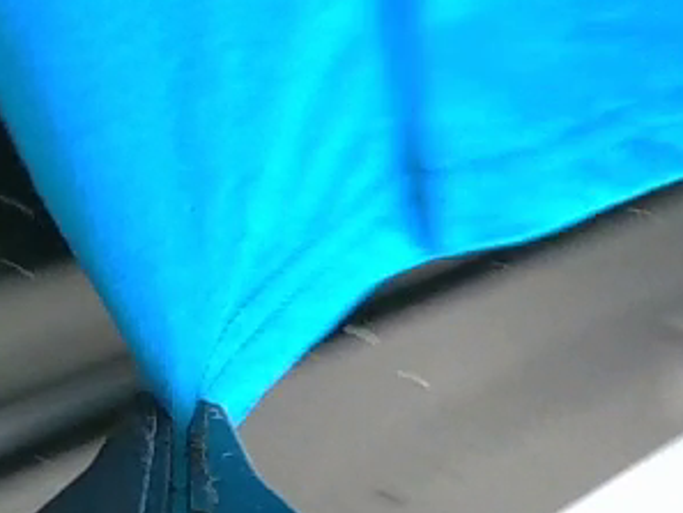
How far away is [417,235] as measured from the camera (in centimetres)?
19.2

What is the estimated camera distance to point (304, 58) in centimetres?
16.3

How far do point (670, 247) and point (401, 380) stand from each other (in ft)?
0.377

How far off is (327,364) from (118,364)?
0.057 m

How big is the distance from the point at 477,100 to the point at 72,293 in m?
0.090

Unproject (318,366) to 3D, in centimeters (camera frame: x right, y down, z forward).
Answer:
(-0.6, 2.7, 21.7)

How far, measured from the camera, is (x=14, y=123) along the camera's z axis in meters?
0.140

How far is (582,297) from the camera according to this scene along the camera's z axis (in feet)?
0.931

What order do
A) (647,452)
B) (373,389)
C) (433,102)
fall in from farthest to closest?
(647,452) > (373,389) > (433,102)

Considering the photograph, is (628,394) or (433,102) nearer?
(433,102)

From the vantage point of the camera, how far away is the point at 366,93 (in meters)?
0.175

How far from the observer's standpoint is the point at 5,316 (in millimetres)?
157

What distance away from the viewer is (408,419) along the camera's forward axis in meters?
0.250

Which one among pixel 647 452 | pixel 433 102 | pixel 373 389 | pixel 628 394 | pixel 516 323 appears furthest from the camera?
pixel 647 452

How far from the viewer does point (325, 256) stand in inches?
6.74

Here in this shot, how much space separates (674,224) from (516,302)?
0.072 m

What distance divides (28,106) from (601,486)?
279mm

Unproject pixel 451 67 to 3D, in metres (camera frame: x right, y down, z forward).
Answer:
(0.021, -0.037, 0.185)

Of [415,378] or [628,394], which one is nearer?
[415,378]

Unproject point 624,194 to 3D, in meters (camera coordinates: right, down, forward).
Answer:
(0.063, -0.014, 0.218)

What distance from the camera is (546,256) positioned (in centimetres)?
26.3

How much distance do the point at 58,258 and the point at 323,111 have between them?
56 millimetres
